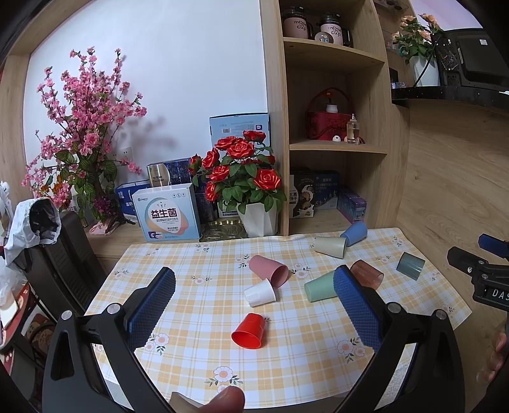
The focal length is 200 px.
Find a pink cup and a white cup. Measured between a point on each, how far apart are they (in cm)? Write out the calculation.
Pink cup: pixel (267, 268), depth ~ 51.5 cm
White cup: pixel (258, 294), depth ~ 44.8 cm
Gap in the image plane ~ 5.4 cm
Depth gap = 51.5 - 44.8 = 6.7 cm
Total distance = sqrt(gap in the image plane**2 + depth gap**2) = sqrt(5.4**2 + 6.7**2) = 8.6 cm
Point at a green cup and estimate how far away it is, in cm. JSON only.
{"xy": [318, 288], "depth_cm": 44.3}
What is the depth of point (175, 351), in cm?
33.5
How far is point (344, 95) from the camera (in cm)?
75.7
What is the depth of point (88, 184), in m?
0.783
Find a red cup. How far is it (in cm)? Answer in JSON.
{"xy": [248, 334], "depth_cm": 37.0}
